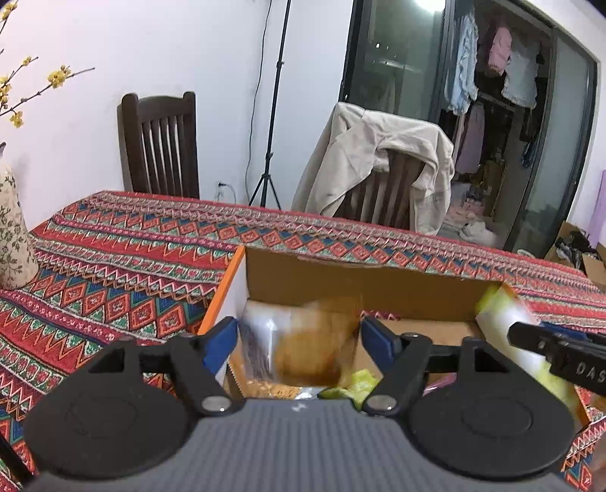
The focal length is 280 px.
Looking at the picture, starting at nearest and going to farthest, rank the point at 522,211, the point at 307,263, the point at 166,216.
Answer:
1. the point at 307,263
2. the point at 166,216
3. the point at 522,211

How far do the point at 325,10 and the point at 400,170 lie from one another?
3.877 feet

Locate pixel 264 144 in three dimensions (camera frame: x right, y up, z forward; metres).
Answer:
(-0.208, 0.647, 1.608)

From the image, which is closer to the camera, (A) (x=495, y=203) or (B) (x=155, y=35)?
(B) (x=155, y=35)

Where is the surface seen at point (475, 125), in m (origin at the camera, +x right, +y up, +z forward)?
(1.998, 1.432, 2.520)

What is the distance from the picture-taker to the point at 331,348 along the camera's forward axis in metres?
0.128

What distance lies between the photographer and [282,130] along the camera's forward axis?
5.213ft

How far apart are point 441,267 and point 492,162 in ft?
12.131

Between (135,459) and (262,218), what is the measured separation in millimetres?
489

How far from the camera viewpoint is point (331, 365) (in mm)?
126

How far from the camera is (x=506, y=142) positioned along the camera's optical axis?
285.7 cm

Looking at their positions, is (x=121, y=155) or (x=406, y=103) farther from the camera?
(x=406, y=103)

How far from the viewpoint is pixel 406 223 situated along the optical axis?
1.103 m

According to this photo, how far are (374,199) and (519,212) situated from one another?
181.6 cm

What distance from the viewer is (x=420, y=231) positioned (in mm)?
1085

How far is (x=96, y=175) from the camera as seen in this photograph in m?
0.535

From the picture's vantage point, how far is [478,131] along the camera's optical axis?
2.564m

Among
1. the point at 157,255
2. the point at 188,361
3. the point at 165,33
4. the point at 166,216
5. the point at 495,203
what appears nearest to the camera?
the point at 188,361

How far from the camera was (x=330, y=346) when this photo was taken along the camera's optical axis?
0.419 ft

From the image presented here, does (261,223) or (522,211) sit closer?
(261,223)

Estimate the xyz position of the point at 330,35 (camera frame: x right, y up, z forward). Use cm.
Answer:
(18.4, 130.8, 133.3)

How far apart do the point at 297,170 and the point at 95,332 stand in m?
1.629

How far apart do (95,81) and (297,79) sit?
1.282 meters
